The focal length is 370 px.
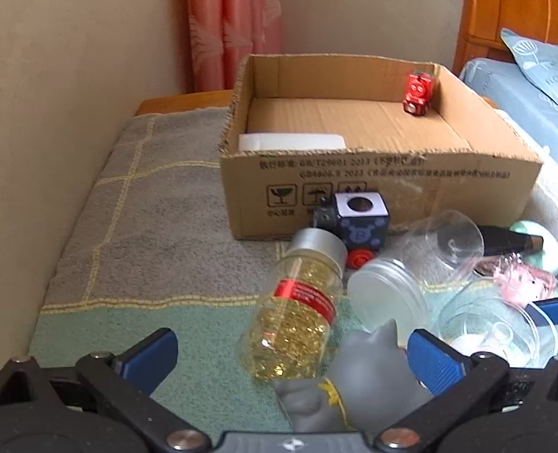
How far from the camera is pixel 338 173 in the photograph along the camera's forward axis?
240 mm

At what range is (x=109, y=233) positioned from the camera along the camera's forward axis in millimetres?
290

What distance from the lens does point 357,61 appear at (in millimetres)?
421

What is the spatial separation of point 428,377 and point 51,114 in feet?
1.08

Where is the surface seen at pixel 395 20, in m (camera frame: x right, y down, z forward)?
(0.448, -0.818, 1.218)

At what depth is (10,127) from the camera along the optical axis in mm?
206

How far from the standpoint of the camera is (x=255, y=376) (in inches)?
7.71

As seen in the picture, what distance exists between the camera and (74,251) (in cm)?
27.8

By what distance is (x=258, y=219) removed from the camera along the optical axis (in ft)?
0.87

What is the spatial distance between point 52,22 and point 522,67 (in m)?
1.36

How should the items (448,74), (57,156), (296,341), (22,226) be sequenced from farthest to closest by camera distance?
(448,74)
(57,156)
(22,226)
(296,341)

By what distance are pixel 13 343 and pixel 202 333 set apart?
0.467ft

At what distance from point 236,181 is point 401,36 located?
4.469ft

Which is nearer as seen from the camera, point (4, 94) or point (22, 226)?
point (4, 94)

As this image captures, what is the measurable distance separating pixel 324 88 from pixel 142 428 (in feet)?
1.48

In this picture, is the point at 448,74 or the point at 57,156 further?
the point at 448,74

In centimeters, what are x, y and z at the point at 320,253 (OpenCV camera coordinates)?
(2.5, 1.6, 22.0)

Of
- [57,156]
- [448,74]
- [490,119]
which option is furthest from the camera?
[448,74]

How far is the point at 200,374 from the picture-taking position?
0.20 m

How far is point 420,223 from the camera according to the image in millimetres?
275

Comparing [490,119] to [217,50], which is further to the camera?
[217,50]

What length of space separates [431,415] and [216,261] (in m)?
0.22

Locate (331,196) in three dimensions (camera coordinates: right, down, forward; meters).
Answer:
(0.037, -0.021, 0.252)
